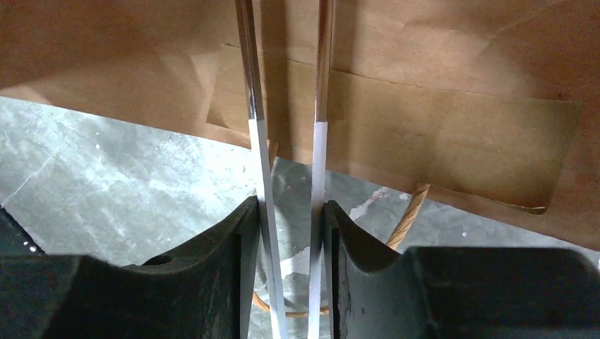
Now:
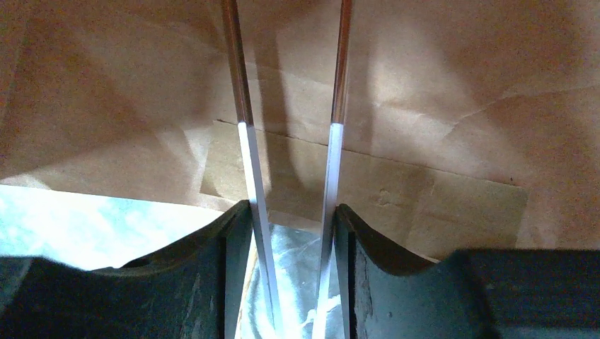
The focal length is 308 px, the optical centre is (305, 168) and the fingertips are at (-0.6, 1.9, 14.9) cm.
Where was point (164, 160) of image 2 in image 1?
[170, 86]
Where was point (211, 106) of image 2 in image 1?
[217, 30]
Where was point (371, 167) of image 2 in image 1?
[391, 96]
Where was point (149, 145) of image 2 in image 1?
[154, 69]
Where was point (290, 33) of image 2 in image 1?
out of view
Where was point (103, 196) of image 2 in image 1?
[107, 115]
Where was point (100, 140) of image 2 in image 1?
[100, 56]
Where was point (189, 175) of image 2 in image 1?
[197, 104]
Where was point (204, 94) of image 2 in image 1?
[210, 14]
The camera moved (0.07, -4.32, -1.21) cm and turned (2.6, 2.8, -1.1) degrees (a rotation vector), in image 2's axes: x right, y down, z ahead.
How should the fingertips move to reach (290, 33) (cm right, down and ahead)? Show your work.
Match in image 1: out of view, so can't triangulate
Depth by eye ≈ 15.8 cm
Right of the camera = (x − centre x) × depth / focal length = (290 − 305) × 15.8 / 308 = -0.8 cm
Down from the camera = (y − centre y) × depth / focal length = (33 − 168) × 15.8 / 308 = -6.9 cm
From the fingertips = (right, down, depth) − fingertips = (-0.8, -6.9, 15.8) − (-0.6, 1.9, 14.9) = (-0.2, -8.8, 0.9) cm
Is that point where the fingertips would close? no
